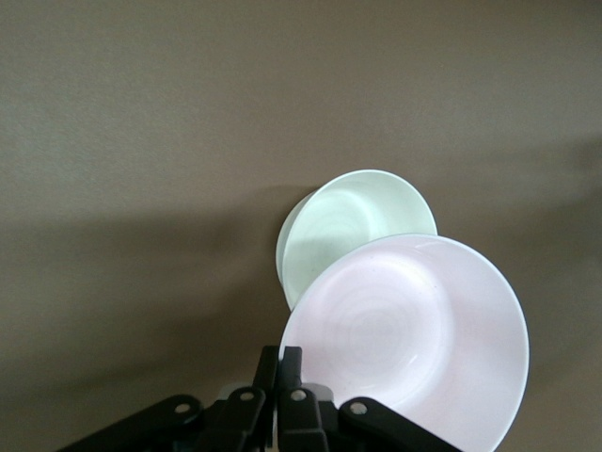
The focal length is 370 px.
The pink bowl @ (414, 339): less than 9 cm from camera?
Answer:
no
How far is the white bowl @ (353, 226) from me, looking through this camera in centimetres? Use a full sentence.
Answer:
As far as I can tell, the white bowl @ (353, 226) is 27.3 cm from the camera.
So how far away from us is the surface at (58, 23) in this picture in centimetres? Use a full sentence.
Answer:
Along the camera's viewing axis, the surface at (58, 23) is 19.6 cm out.
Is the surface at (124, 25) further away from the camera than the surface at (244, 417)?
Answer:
yes
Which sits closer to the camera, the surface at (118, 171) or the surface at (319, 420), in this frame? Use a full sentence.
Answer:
Between the surface at (118, 171) and the surface at (319, 420), the one that comes first in depth is the surface at (319, 420).
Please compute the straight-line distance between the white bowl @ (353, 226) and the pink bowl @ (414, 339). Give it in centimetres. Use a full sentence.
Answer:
The vector from the white bowl @ (353, 226) to the pink bowl @ (414, 339) has a length of 9.9 cm.
